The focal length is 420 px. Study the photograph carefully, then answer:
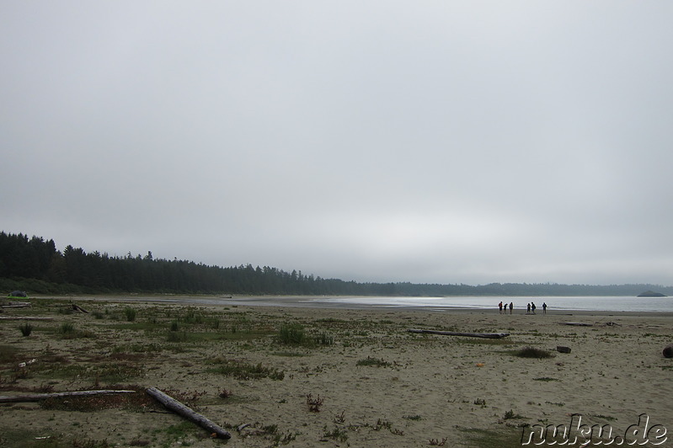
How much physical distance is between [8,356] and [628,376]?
869 inches

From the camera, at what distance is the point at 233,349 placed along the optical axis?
18607mm

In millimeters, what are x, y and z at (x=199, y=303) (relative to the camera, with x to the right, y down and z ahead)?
(-23861, 13931, 72255)

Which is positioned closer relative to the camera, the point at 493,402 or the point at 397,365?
the point at 493,402

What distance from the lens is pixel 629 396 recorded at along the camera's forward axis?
39.5 feet

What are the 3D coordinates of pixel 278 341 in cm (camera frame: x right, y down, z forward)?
(-301, 612, 2154)

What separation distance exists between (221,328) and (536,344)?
19.1 m

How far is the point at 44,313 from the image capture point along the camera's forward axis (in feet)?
111

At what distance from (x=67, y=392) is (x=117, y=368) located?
357 centimetres

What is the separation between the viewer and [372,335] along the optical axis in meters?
26.0

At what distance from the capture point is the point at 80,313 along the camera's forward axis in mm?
36083

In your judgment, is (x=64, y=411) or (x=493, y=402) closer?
(x=64, y=411)

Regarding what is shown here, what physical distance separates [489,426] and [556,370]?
8.23 meters

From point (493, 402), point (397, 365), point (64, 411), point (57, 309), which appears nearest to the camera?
point (64, 411)

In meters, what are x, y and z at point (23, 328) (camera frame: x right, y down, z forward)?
(-15.55, 5.23, 20.63)

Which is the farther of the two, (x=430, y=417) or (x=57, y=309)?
(x=57, y=309)

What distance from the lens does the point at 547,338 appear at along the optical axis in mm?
26153

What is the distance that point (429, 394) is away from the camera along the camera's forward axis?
1190 centimetres

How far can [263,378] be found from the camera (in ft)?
43.4

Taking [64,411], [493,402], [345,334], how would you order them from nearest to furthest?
1. [64,411]
2. [493,402]
3. [345,334]

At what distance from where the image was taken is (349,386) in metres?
12.7

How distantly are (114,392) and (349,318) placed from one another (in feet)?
106

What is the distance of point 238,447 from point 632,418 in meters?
9.17
